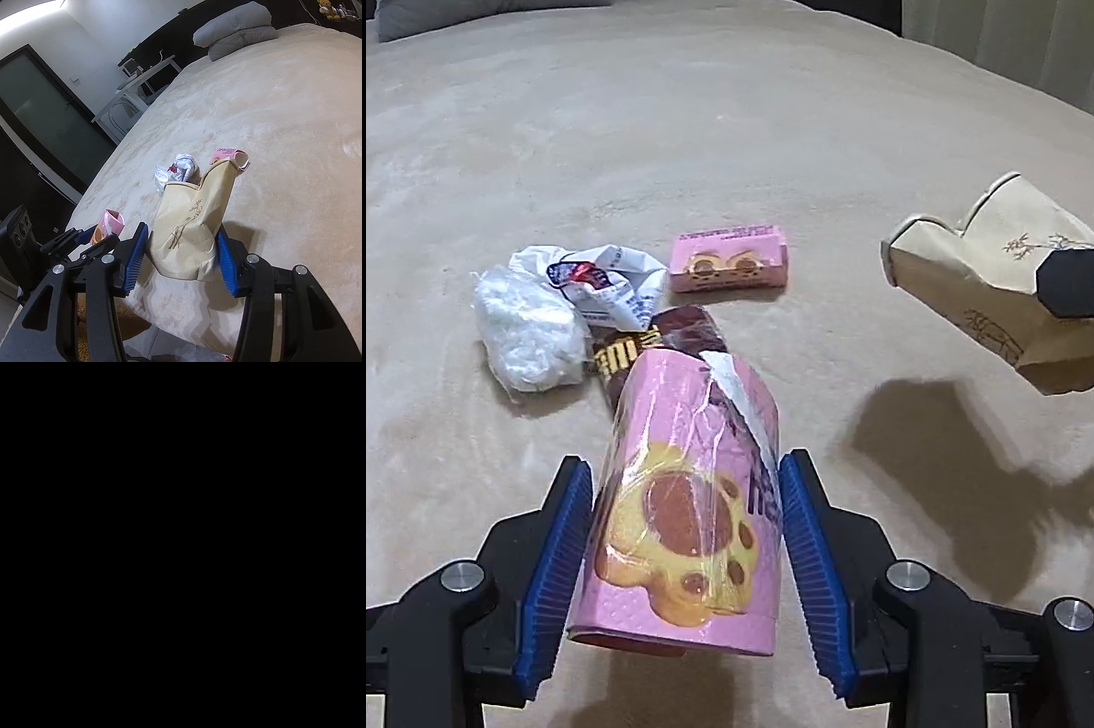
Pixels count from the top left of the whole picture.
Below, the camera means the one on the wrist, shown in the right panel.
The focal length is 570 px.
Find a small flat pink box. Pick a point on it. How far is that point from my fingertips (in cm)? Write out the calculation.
Where the fingertips would meet: at (689, 480), depth ≈ 13.1 cm
Small flat pink box: at (731, 261), depth ≈ 29.9 cm
Ahead = object depth - fingertip depth = 29.9 - 13.1 = 16.8 cm
Right of the fingertips ≈ 2.2 cm
Down from the fingertips ≈ -7.2 cm
Total distance = √(ahead² + right² + down²) = √(16.8² + 2.2² + (-7.2)²) = 18.4 cm
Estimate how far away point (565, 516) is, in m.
0.10
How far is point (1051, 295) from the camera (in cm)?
13.2
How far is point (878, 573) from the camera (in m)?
0.08
